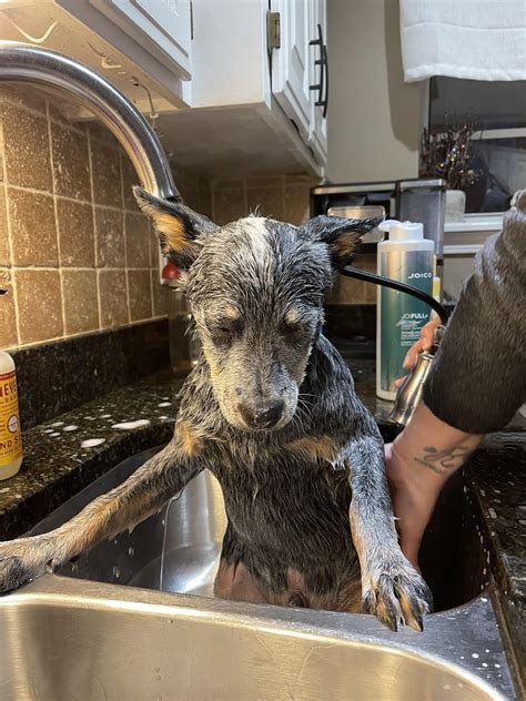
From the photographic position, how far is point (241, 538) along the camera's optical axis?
771mm

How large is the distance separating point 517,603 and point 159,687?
0.35 metres

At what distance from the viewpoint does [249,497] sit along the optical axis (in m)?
0.71

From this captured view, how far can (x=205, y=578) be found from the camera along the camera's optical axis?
3.28ft

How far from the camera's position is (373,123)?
2.32 m

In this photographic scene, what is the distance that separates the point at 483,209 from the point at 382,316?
1.50 metres

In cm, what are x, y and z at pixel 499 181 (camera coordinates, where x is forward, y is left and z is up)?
(240, -105, 75)

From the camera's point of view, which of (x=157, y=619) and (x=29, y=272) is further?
(x=29, y=272)

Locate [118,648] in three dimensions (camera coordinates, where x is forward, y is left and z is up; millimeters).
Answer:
(543, 145, -298)

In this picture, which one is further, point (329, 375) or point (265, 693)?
point (329, 375)

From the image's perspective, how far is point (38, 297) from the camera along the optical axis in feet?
3.31

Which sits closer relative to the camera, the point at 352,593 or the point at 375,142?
the point at 352,593

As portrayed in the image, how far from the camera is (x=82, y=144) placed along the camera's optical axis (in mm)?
1164

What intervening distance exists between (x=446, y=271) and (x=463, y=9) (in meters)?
1.00

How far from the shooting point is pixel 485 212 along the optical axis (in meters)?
2.40

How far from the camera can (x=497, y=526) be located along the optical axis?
57 centimetres

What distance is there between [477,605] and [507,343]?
0.25m

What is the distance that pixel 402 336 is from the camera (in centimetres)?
119

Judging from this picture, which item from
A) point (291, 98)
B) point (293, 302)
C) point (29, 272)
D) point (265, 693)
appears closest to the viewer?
point (265, 693)

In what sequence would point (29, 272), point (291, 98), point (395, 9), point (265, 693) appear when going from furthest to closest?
point (395, 9)
point (291, 98)
point (29, 272)
point (265, 693)

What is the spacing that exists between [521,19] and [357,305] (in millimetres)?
1233

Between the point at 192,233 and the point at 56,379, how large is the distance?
510 millimetres

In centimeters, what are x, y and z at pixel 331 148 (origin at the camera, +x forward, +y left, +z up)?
(237, -30, 88)
